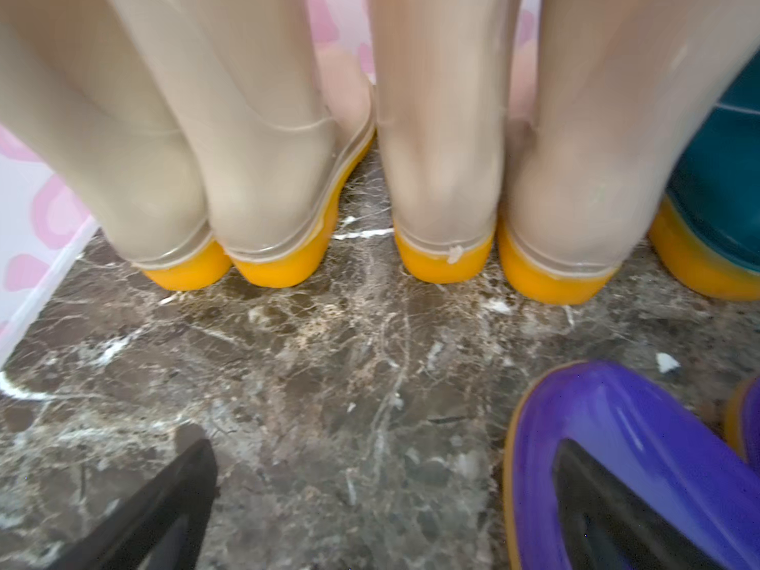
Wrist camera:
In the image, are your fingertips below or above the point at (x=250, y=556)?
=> In the image, the fingertips are above the point at (x=250, y=556).
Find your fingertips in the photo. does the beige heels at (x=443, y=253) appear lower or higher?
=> In the photo, the beige heels at (x=443, y=253) appears higher than the fingertips.
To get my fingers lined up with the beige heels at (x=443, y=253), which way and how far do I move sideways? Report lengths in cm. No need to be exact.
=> Best guess: 3 centimeters to the right.
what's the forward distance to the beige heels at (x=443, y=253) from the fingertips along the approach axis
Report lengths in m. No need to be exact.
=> 0.11 meters along the approach axis.
